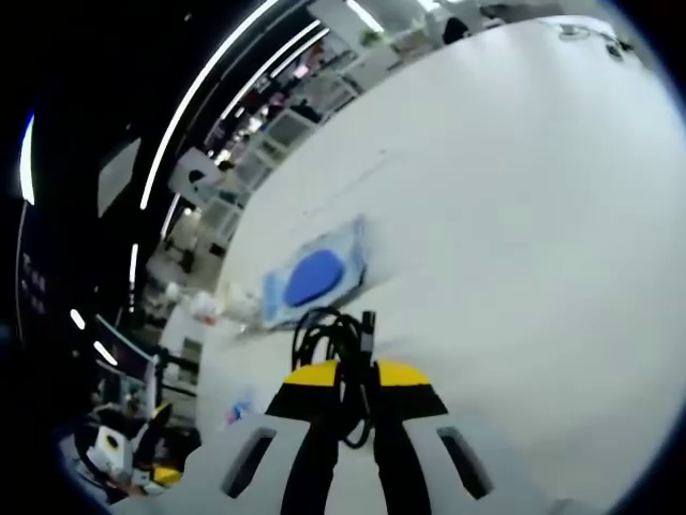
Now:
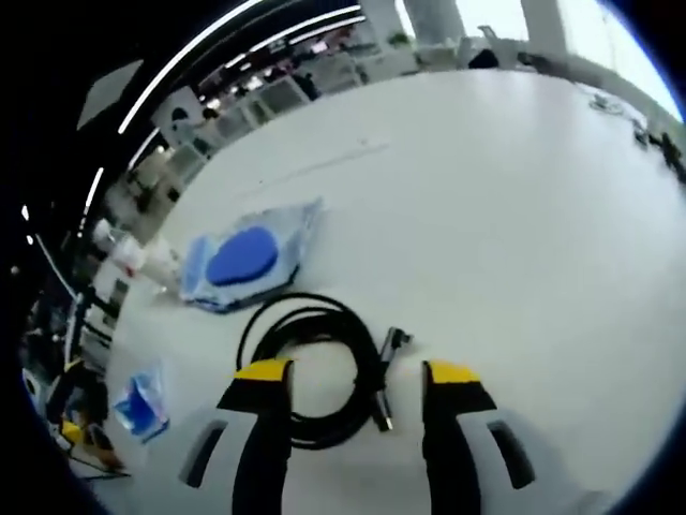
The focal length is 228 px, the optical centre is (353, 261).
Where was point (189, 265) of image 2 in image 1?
[265, 298]
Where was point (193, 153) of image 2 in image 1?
[223, 206]
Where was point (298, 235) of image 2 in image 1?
[357, 245]
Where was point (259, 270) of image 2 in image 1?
[332, 282]
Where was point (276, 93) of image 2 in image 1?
[281, 128]
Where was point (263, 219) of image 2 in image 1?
[321, 242]
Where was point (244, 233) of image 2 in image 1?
[309, 258]
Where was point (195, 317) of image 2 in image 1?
[282, 339]
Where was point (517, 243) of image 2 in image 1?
[530, 195]
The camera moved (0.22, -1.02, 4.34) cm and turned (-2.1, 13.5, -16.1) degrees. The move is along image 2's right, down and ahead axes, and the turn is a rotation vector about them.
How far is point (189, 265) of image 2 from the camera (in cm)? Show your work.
Same point in image 1: (265, 298)
Lens distortion: too large to triangulate
Depth by eye ≈ 25.6 cm
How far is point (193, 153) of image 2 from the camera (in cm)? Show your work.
Same point in image 1: (223, 206)
Lens distortion: too large to triangulate
Depth by eye ≈ 203.4 cm
